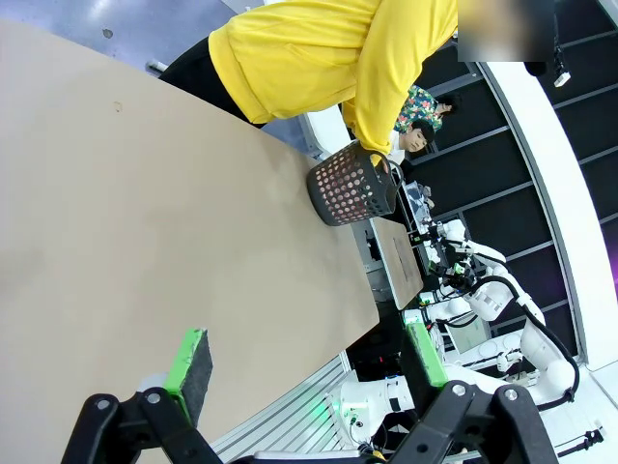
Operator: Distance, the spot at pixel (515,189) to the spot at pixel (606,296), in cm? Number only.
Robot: 181.1
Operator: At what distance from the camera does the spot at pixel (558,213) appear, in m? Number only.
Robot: 3.424
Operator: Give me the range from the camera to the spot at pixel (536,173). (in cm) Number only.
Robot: 362.1
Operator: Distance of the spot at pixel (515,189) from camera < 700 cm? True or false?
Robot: True.
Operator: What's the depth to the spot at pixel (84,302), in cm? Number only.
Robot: 32.4
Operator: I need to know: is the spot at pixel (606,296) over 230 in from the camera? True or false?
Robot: False.
